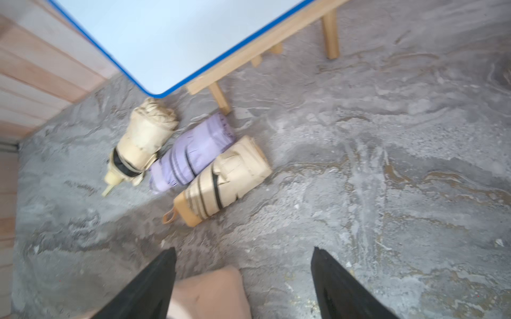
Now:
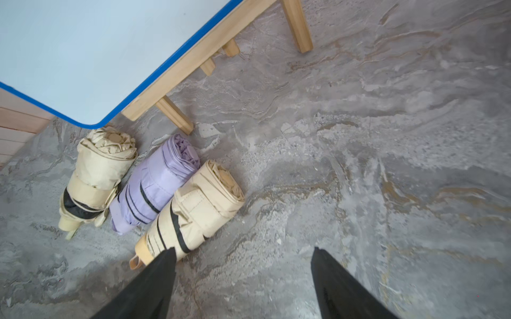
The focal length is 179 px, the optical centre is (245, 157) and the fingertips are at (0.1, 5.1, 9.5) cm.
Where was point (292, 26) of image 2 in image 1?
[326, 36]
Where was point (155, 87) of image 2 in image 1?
[216, 69]
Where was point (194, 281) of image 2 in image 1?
[219, 235]
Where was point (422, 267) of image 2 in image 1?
[408, 230]
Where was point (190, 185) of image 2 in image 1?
[231, 152]
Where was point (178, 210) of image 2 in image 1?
[219, 171]
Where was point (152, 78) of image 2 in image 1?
[216, 62]
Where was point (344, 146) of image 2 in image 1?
[357, 135]
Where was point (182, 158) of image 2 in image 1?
[224, 131]
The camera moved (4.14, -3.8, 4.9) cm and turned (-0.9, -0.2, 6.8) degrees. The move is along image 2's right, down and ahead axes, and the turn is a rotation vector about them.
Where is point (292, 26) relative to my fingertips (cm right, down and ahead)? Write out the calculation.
Match in image 1: (326, 36)
Lens distortion: small, but non-square pixels can throw off triangulation
Depth by eye ≈ 18.6 cm
Right of the camera ≈ 5.0 cm
Down from the camera ≈ -12.8 cm
Offset = (right, down, depth) − fingertips = (5.0, -12.8, 18.6) − (0.1, 5.1, 9.5) = (4.9, -17.9, 9.1) cm
Between the fingers? no
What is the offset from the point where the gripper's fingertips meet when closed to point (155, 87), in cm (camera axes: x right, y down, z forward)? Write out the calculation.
Match in image 1: (216, 69)
Lens distortion: small
Corrected for the turn = (216, 69) rotated by (0.9, 0.2, -6.8) degrees = (206, 70)
Disparity in x = 206 − 155 = 51 px
Pixels from centre = 206 − 245 = -39 px
Depth = (focal length × move right − pixels from centre × move ahead) ÷ disparity = (179 × 4.14 − (-39) × 4.9) ÷ 51 = (741.06 − (-191.1)) ÷ 51 = 932.16 ÷ 51 = 18.3 cm
Right of the camera ≈ -9.2 cm
Down from the camera ≈ -6.7 cm
Offset = (right, down, depth) − fingertips = (-9.2, -6.7, 18.3) − (0.1, 5.1, 9.5) = (-9.3, -11.8, 8.8) cm
Between the fingers? no
